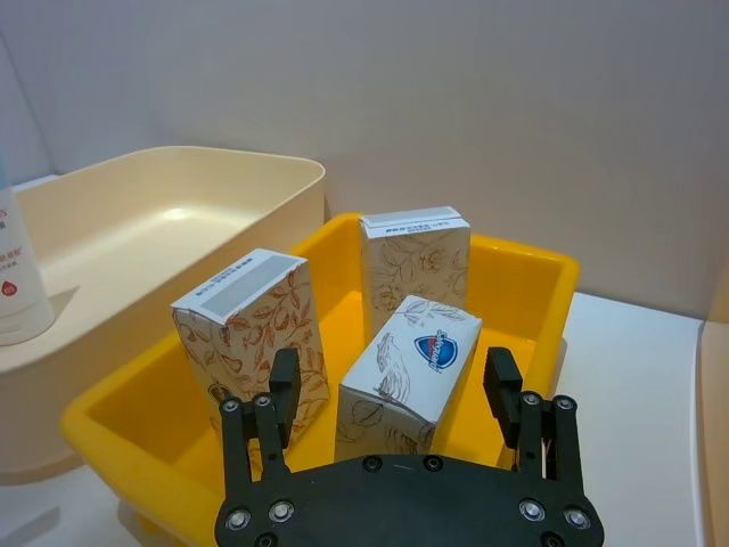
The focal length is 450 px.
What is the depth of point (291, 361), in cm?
16.2
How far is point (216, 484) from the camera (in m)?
0.231
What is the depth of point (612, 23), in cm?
28.6
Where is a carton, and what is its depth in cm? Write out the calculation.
Position in the image: (395, 393)
Edges: (352, 367), (451, 405)
Size in the image = √((451 - 352)² + (405 - 367)²) = 106 px
Physical size ≈ 3.6 cm
Depth = focal length × physical size / size in the image = 450 × 3.6 / 106 = 15.3 cm
